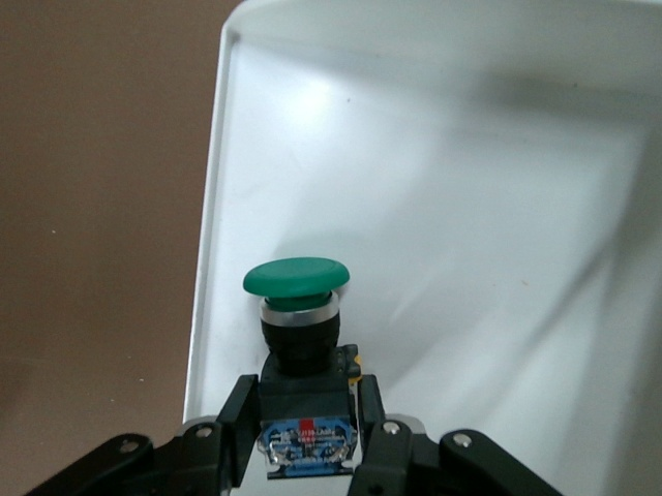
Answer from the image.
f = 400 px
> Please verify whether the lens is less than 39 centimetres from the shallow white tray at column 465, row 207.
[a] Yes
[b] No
[a]
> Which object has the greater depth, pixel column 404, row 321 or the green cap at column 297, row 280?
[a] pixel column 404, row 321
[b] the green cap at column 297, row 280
[a]
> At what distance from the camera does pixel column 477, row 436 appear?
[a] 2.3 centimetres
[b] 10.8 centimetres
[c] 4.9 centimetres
[b]
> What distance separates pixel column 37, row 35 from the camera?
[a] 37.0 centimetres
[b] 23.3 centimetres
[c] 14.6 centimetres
[b]
